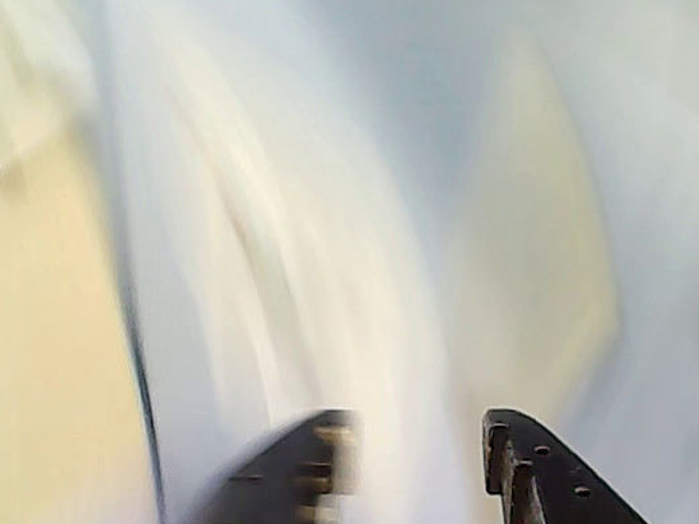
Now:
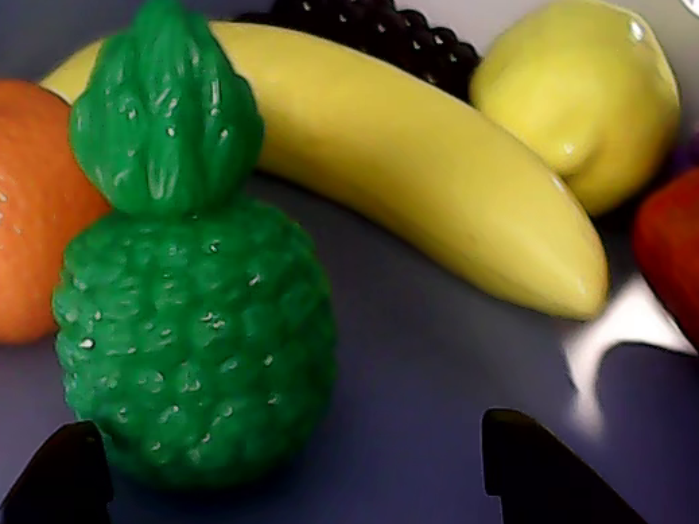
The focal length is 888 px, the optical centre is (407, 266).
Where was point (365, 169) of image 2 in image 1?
out of view
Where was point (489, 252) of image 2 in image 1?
out of view
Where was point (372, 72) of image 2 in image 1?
out of view
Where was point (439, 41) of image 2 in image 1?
out of view
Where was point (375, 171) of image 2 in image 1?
out of view
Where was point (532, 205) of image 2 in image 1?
out of view
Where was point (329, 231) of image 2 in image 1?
out of view
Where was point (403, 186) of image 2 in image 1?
out of view
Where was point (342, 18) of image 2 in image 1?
out of view
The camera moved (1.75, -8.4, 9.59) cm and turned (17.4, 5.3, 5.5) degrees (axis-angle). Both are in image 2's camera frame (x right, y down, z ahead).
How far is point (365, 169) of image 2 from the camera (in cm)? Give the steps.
In image 1: out of view, so can't triangulate
Depth ≈ 20.0 cm
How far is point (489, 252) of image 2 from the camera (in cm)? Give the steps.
In image 1: out of view, so can't triangulate
Depth ≈ 18.2 cm
